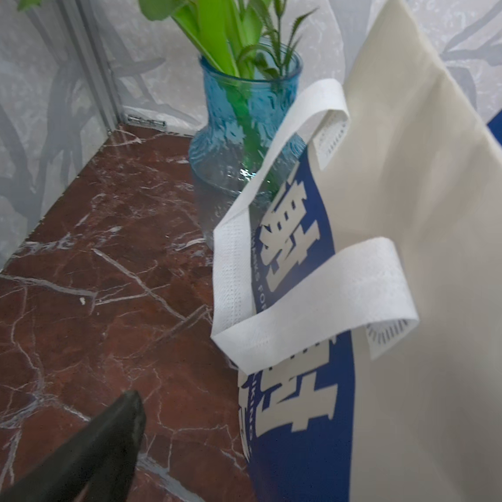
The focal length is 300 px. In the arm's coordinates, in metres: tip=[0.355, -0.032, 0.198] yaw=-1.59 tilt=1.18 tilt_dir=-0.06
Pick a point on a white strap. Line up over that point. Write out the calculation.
White strap: at (354, 292)
Going straight down, the gripper lands at: (263, 467)
Offset right in the image: about 0.018 m
Offset up in the image: about 0.025 m
Image right, in the arm's axes = (cos(yaw), sin(yaw)) = (cos(-1.59), sin(-1.59)) = (-0.019, -1.000)
Image up, in the arm's axes = (-sin(yaw), cos(yaw)) = (1.000, -0.019)
Move = offset right * image right + offset up * image up = 0.018 * (-0.019, -1.000) + 0.025 * (1.000, -0.019) = (0.025, -0.018) m
New position = tip + move = (0.355, -0.032) + (0.025, -0.018) = (0.380, -0.050) m
Distance to move = sqrt(0.025^2 + (-0.018)^2) = 0.031 m
Lined up before the move (within 0.02 m)? 0.031 >= 0.02, so no
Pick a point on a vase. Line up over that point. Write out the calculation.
Vase: at (246, 104)
Going straight down, the gripper lands at: (263, 467)
Offset right in the image: about -0.034 m
Offset up in the image: about 0.209 m
Image right, in the arm's axes = (cos(yaw), sin(yaw)) = (cos(-1.59), sin(-1.59)) = (-0.019, -1.000)
Image up, in the arm's axes = (-sin(yaw), cos(yaw)) = (1.000, -0.019)
Move = offset right * image right + offset up * image up = -0.034 * (-0.019, -1.000) + 0.209 * (1.000, -0.019) = (0.210, 0.030) m
New position = tip + move = (0.355, -0.032) + (0.210, 0.030) = (0.565, -0.002) m
Distance to move = sqrt(0.210^2 + 0.030^2) = 0.212 m
Lined up before the move (within 0.02 m)? 0.212 >= 0.02, so no
